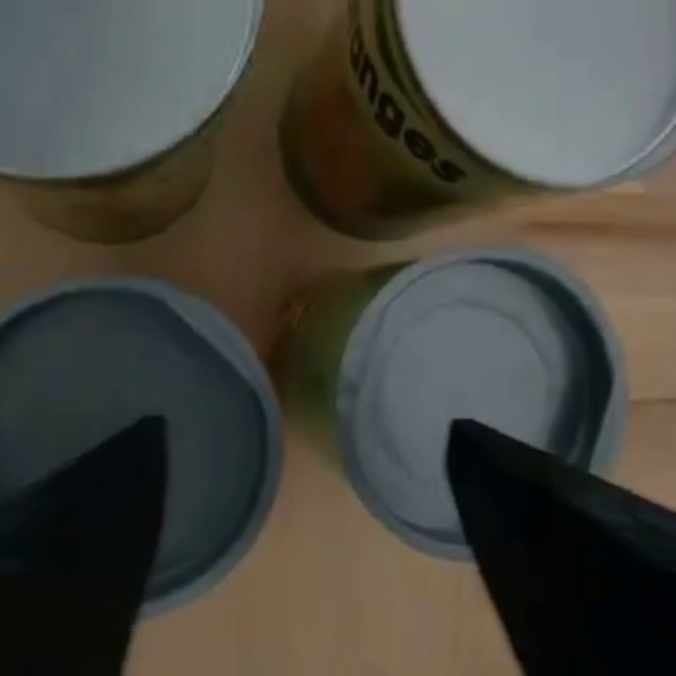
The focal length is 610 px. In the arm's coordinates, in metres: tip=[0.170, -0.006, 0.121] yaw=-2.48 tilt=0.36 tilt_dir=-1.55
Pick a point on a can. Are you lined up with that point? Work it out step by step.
Can: at (455, 113)
Going straight down, the gripper lands at: (231, 384)
Error right in the picture ≈ 0.023 m
Error up in the picture ≈ 0.058 m
Picture right, in the arm's axes = (cos(yaw), sin(yaw)) = (cos(-2.48), sin(-2.48)) = (-0.789, -0.614)
Picture up, in the arm's axes = (-sin(yaw), cos(yaw)) = (0.614, -0.789)
Move = error right · picture right + error up · picture up = 0.023 · (-0.789, -0.614) + 0.058 · (0.614, -0.789) = (0.017, -0.060) m
Goal = tip + move = (0.170, -0.006) + (0.017, -0.060) = (0.187, -0.066) m
Length of the move = √(0.017² + (-0.060)²) = 0.062 m
Lined up (within 0.02 m)? 0.062 ≥ 0.02, so no
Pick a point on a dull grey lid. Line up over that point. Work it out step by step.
Dull grey lid: at (479, 344)
Going straight down, the gripper lands at: (231, 384)
Error right in the picture ≈ 0.040 m
Error up in the picture ≈ 0.017 m
Picture right, in the arm's axes = (cos(yaw), sin(yaw)) = (cos(-2.48), sin(-2.48)) = (-0.789, -0.614)
Picture up, in the arm's axes = (-sin(yaw), cos(yaw)) = (0.614, -0.789)
Move = error right · picture right + error up · picture up = 0.040 · (-0.789, -0.614) + 0.017 · (0.614, -0.789) = (-0.021, -0.038) m
Goal = tip + move = (0.170, -0.006) + (-0.021, -0.038) = (0.149, -0.044) m
Length of the move = √((-0.021)² + (-0.038)²) = 0.043 m
Lined up before moving (within 0.02 m)? 0.043 ≥ 0.02, so no
